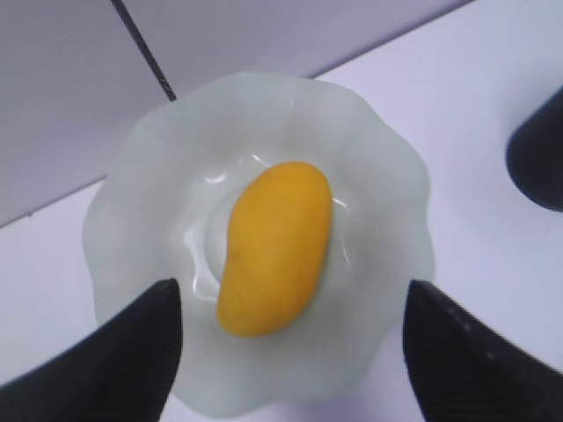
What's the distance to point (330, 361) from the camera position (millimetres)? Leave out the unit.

255

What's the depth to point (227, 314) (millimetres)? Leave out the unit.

264

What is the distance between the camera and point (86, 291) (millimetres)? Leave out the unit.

306

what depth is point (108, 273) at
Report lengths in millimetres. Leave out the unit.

264

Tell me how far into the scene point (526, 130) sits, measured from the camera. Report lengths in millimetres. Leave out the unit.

290

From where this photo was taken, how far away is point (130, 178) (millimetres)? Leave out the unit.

276

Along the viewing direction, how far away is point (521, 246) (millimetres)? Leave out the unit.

301

